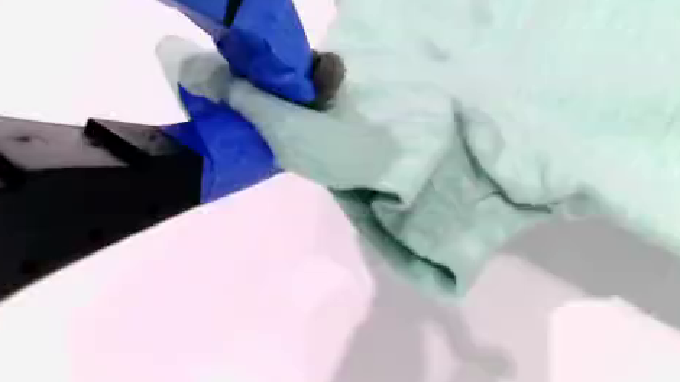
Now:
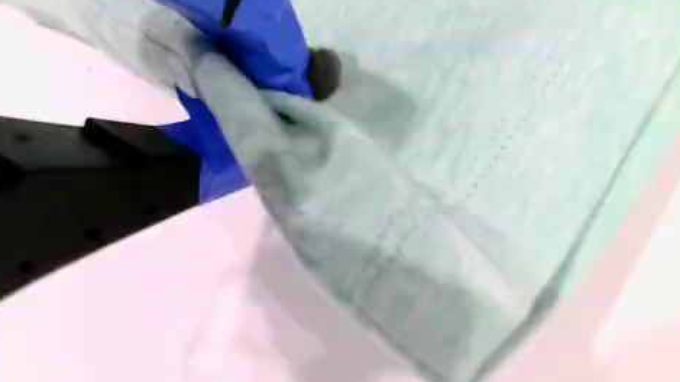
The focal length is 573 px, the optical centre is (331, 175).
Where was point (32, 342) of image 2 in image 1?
out of view
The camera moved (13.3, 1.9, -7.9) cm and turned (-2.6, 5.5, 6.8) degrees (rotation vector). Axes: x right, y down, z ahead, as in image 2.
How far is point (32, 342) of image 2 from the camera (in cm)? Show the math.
In image 1: out of view, so can't triangulate
Depth by eye ≈ 21.4 cm
